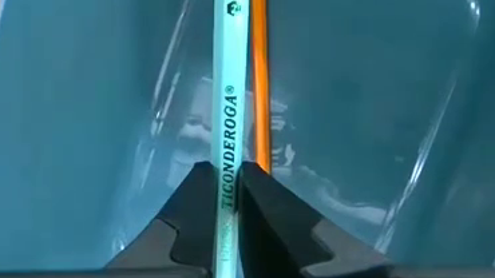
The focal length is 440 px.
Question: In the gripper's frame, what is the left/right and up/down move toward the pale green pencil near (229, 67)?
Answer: 0.2 cm left and 3.0 cm up in the gripper's own frame.

